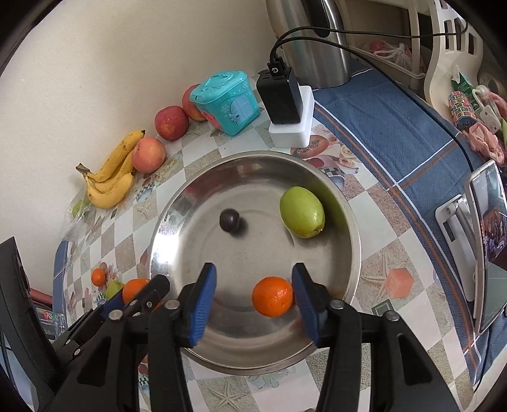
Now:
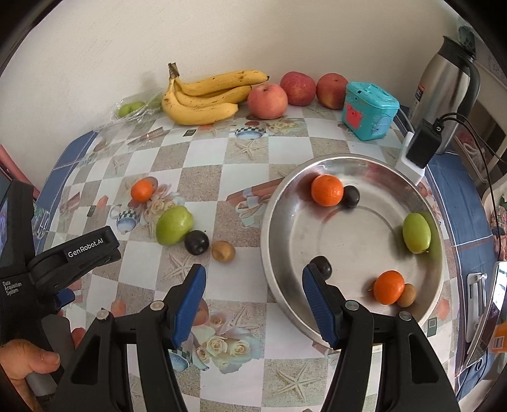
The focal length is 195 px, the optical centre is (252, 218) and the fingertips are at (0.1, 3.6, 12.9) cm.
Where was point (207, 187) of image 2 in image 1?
[129, 256]
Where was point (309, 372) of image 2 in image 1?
[233, 389]
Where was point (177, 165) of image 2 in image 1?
[112, 246]
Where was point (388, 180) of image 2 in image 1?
[253, 168]
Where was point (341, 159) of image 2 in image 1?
[196, 180]
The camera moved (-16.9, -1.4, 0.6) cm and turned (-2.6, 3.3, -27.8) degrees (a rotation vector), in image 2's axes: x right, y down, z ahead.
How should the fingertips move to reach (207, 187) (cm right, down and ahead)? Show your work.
Match in image 1: (129, 256)
Lens distortion: too large to triangulate
Depth by eye ≈ 26.4 cm
Right of the camera ≈ -6.3 cm
Down from the camera ≈ -4.3 cm
From the fingertips = (right, down, depth) - fingertips = (-6.3, -4.3, 26.4) - (0.1, 3.6, 12.9) = (-6.4, -7.9, 13.5) cm
Between the fingers? no
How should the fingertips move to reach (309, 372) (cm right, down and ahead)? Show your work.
Match in image 1: (233, 389)
Lens distortion: too large to triangulate
Depth by eye ≈ 14.6 cm
Right of the camera ≈ 5.8 cm
Down from the camera ≈ 15.9 cm
From the fingertips = (right, down, depth) - fingertips = (5.8, 15.9, 14.6) - (0.1, 3.6, 12.9) = (5.7, 12.3, 1.7) cm
Between the fingers? no
